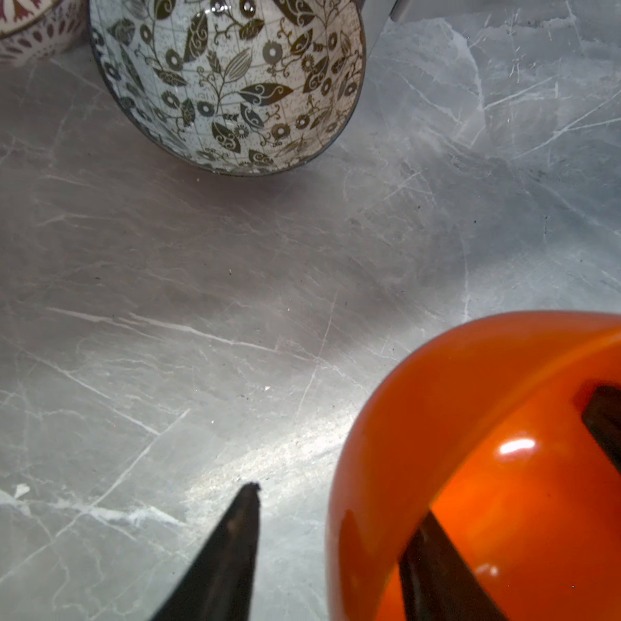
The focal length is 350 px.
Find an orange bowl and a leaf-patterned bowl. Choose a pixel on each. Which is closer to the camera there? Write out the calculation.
Orange bowl: at (535, 475), depth ≈ 14.2 cm
Leaf-patterned bowl: at (235, 78), depth ≈ 19.7 cm
Compare the depths: 14.2 < 19.7
Answer: orange bowl
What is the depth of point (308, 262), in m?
0.217
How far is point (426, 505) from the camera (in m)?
0.066
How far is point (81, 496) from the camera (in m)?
0.190
